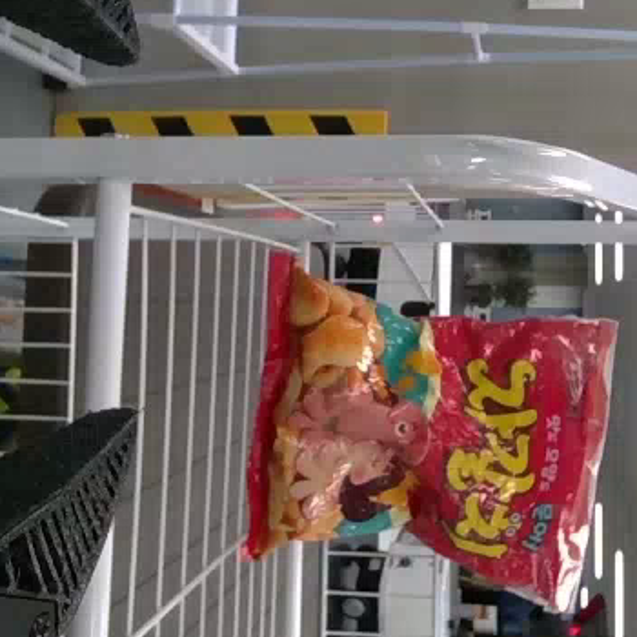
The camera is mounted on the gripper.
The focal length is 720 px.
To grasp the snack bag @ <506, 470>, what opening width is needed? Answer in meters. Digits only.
0.099
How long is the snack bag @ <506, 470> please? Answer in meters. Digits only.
0.153
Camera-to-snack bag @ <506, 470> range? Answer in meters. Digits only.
0.418
